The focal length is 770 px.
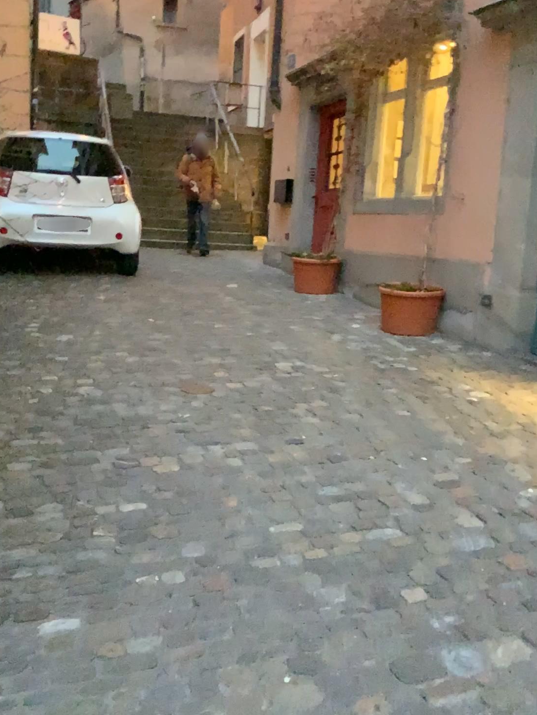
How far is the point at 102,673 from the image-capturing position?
6.33 feet

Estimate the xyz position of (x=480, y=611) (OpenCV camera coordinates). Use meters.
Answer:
(0.63, 0.76, 2.29)

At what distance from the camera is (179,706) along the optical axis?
1818 mm

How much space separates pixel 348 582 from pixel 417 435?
1489mm

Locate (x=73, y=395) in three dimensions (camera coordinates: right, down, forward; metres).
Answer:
(-1.05, 0.21, 4.14)

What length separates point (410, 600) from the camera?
2.33m

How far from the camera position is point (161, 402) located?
411 cm

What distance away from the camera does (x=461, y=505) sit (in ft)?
9.95

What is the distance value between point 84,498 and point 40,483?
23cm

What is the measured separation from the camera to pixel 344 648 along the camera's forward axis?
208 cm

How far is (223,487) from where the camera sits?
3116 millimetres

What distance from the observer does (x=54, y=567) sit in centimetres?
244

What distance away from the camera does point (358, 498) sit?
3066 millimetres

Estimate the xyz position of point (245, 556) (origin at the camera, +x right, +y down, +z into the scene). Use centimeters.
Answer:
(-8, 67, 257)
